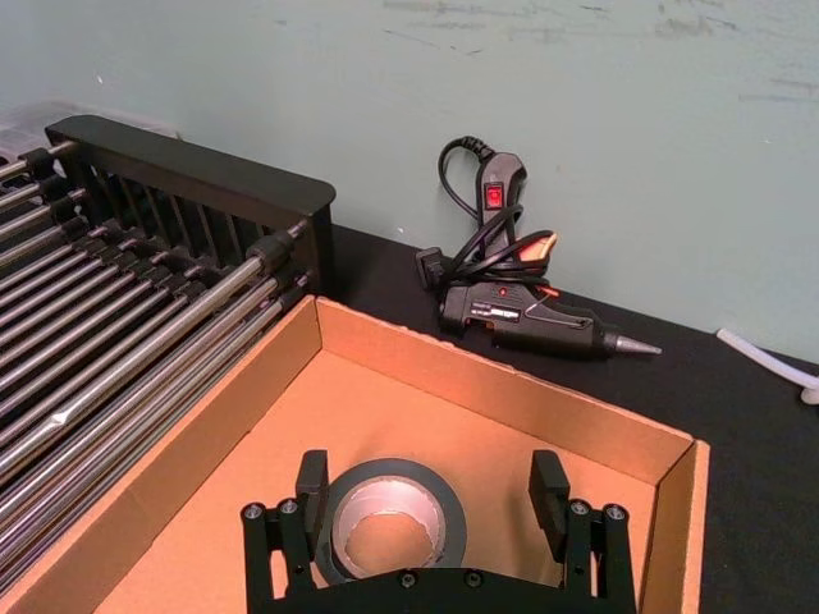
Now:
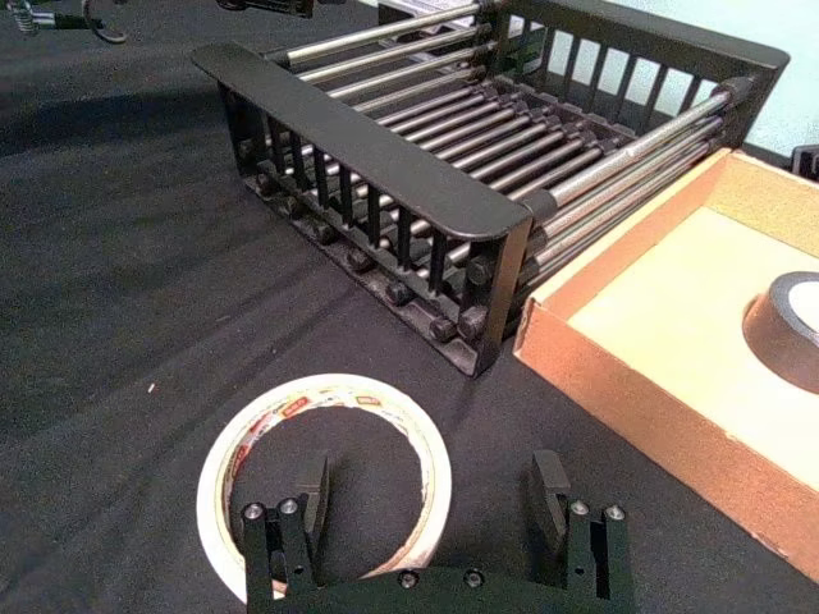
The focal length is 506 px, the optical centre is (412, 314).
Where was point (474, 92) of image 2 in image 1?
[76, 249]
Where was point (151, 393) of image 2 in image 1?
out of view
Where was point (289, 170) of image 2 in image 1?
out of view
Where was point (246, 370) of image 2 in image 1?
out of view
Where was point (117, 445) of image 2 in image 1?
out of view
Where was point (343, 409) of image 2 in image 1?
out of view
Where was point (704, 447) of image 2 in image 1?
out of view
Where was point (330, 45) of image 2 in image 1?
out of view
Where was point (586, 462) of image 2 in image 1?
out of view
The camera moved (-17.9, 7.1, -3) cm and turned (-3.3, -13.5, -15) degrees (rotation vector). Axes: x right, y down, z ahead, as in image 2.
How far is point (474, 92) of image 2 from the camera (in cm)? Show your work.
Same point in image 1: (76, 249)
Lens distortion: small
Corrected for the turn = (76, 249) rotated by (3.3, 13.5, 15) degrees = (251, 166)
Shift in x = 251 - 474 = -223 px
Pixels from centre = 251 - 412 = -161 px
Depth = (focal length * move right - pixels from centre * move ahead) / shift = (506 * (-17.9) - (-161) * (-3)) / (-223) = (-9057.4 - 483) / (-223) = -9540.4 / (-223) = 42.8 cm
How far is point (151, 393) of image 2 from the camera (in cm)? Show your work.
Same point in image 1: out of view, so can't triangulate
Depth by eye ~ 22.1 cm
